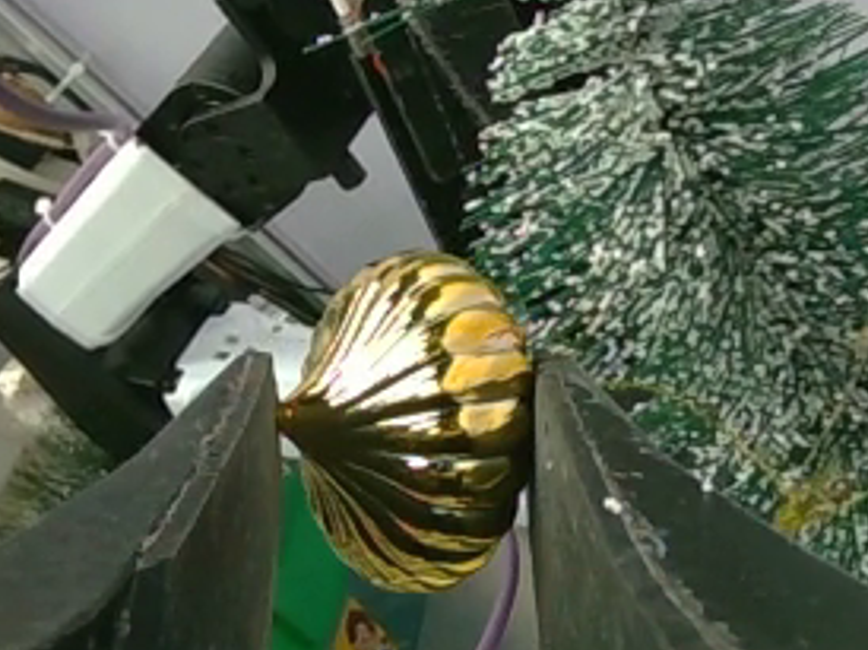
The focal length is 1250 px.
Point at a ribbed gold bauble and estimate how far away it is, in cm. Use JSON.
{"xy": [410, 420], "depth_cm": 13.3}
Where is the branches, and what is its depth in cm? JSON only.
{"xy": [780, 214], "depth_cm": 17.8}
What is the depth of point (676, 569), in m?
0.083
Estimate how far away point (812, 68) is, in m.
0.178
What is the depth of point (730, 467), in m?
0.190
